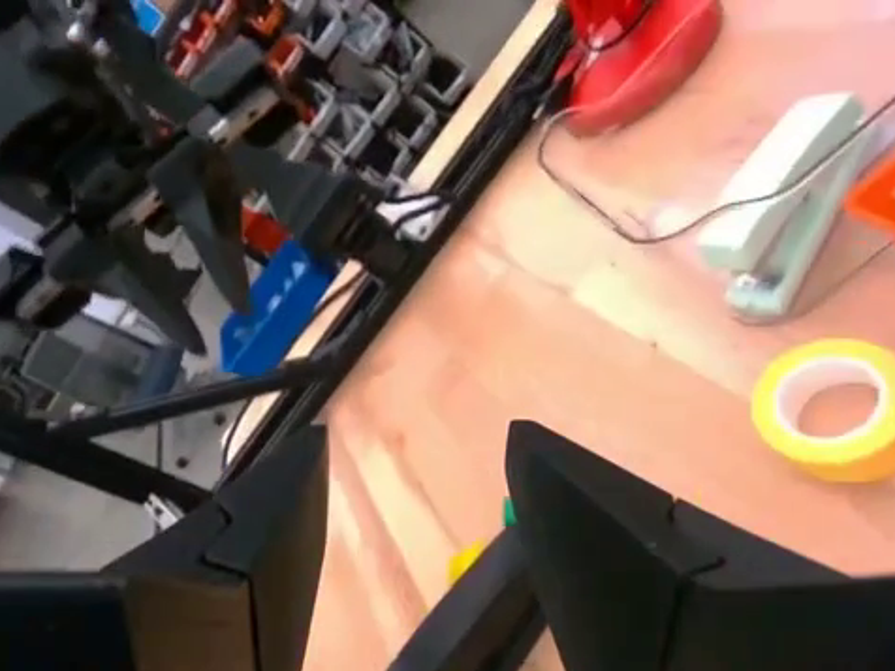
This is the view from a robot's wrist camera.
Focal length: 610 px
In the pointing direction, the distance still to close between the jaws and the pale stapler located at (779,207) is 21 cm.
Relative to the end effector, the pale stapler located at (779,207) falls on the right.
